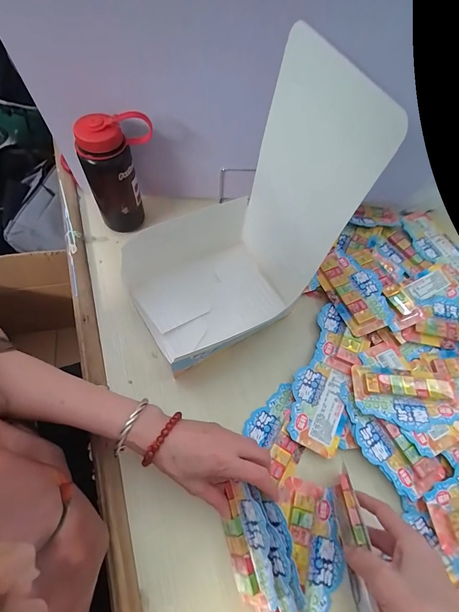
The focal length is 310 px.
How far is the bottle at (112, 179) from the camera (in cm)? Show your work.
Edges: (119, 113), (119, 232)
Real size ≈ 17.3 cm
Apparent size = 232 − 113 = 119 px
Depth = focal length × real size ÷ apparent size = 310 × 17.3 ÷ 119 = 45.1 cm
